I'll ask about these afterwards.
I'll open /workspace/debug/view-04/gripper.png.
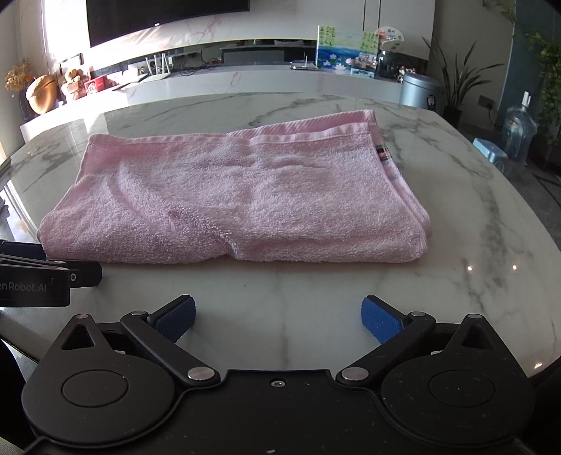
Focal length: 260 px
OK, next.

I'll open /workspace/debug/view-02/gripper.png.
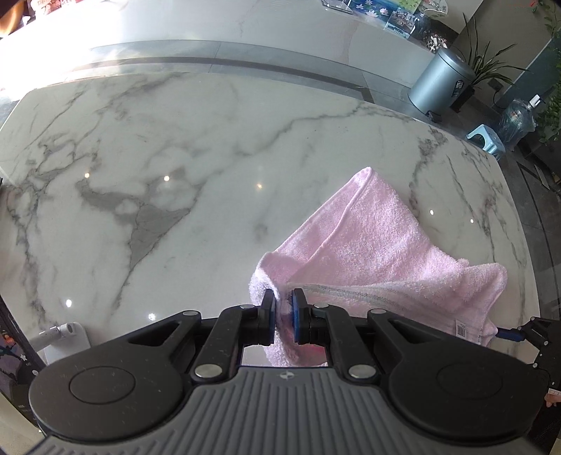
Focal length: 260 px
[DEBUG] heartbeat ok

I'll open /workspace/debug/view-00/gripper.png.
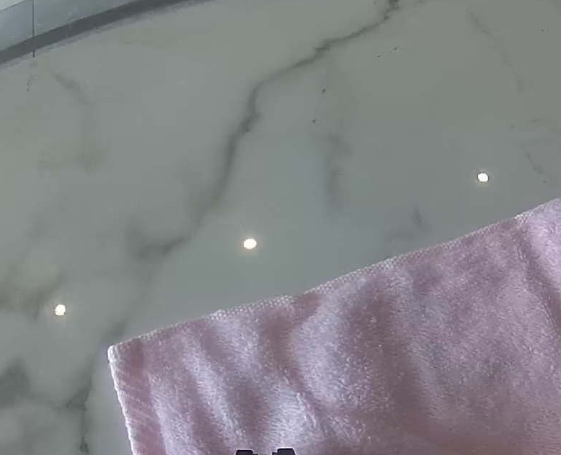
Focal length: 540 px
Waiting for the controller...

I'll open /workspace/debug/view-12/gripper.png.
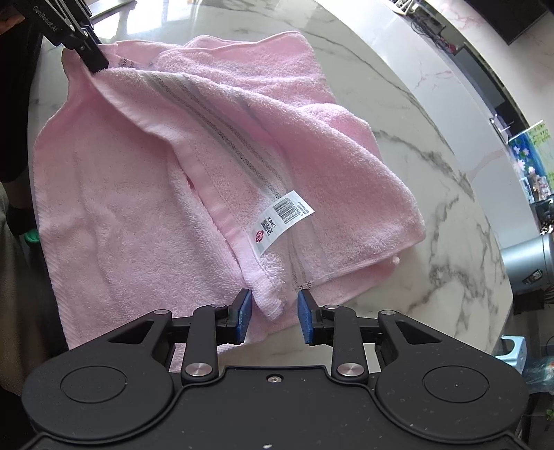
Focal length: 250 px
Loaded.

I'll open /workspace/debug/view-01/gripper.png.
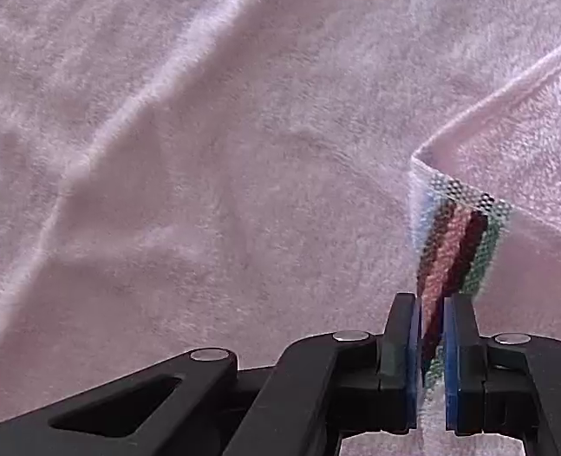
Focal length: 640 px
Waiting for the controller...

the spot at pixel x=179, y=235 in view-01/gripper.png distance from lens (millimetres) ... 243
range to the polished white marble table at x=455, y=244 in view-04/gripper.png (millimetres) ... 196
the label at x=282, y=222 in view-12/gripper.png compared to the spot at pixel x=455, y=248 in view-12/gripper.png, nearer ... label at x=282, y=222 in view-12/gripper.png
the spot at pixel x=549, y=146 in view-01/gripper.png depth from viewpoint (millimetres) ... 207
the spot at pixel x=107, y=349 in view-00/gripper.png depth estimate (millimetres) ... 200
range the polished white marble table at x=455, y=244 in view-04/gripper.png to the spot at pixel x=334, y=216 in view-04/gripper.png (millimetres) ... 122
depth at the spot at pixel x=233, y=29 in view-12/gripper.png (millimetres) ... 242
